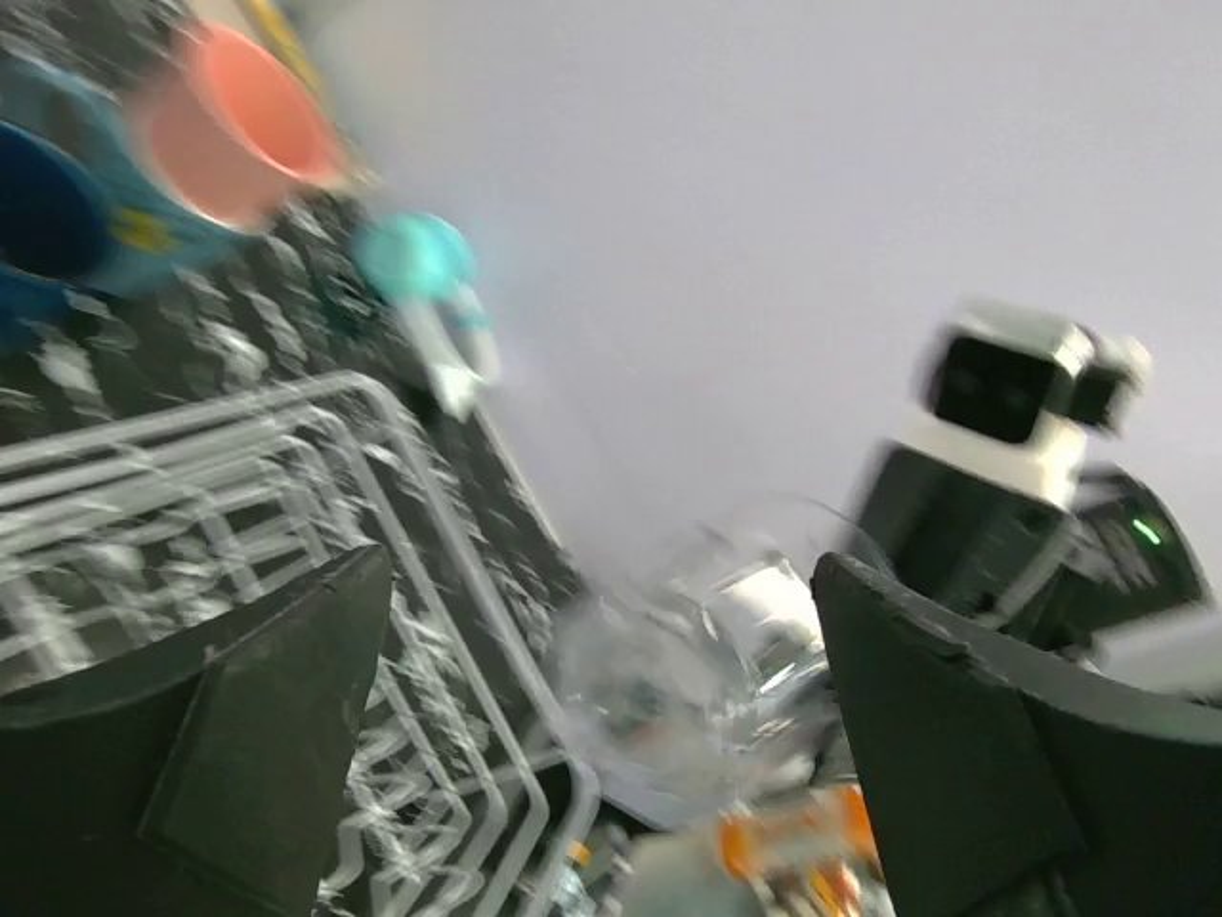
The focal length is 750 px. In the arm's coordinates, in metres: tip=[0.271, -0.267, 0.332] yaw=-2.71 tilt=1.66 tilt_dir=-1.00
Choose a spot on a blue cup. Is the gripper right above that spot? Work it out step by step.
Blue cup: pixel (52, 209)
Going straight down, the gripper lands: left of the picture
Gap right in the picture ≈ -0.133 m, ignoring height (the point only appears right of the landing spot because of the viewpoint)
Gap up in the picture ≈ 0.267 m
Picture right, in the arm's axes = (cos(yaw), sin(yaw)) = (cos(-2.71), sin(-2.71)) = (-0.908, -0.418)
Picture up, in the arm's axes = (-sin(yaw), cos(yaw)) = (0.418, -0.908)
Move = gap right × picture right + gap up × picture up = -0.133 × (-0.908, -0.418) + 0.267 × (0.418, -0.908) = (0.232, -0.187) m
Target = tip + move = (0.271, -0.267) + (0.232, -0.187) = (0.503, -0.454) m
Length of the move = √(0.232² + (-0.187)²) = 0.298 m
Lined up (within 0.02 m)? 0.298 ≥ 0.02, so no
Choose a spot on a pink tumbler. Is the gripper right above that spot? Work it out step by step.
Pink tumbler: pixel (226, 125)
Going straight down, the gripper lands: left of the picture
Gap right in the picture ≈ -0.110 m, ignoring height (the point only appears right of the landing spot because of the viewpoint)
Gap up in the picture ≈ 0.284 m
Picture right, in the arm's axes = (cos(yaw), sin(yaw)) = (cos(-2.71), sin(-2.71)) = (-0.908, -0.418)
Picture up, in the arm's axes = (-sin(yaw), cos(yaw)) = (0.418, -0.908)
Move = gap right × picture right + gap up × picture up = -0.110 × (-0.908, -0.418) + 0.284 × (0.418, -0.908) = (0.219, -0.212) m
Target = tip + move = (0.271, -0.267) + (0.219, -0.212) = (0.490, -0.479) m
Length of the move = √(0.219² + (-0.212)²) = 0.305 m
Lined up (within 0.02 m)? 0.305 ≥ 0.02, so no
